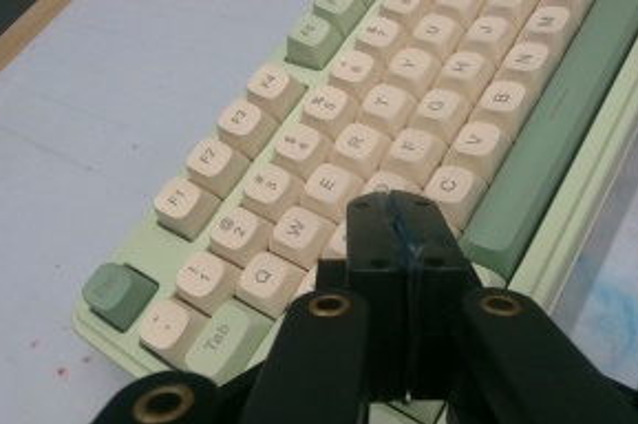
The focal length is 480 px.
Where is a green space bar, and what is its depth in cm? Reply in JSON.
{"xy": [506, 217], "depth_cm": 14.0}
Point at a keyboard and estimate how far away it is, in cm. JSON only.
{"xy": [464, 102], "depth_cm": 16.4}
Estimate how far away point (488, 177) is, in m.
0.15
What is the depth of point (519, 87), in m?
0.16
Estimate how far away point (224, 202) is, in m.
0.17
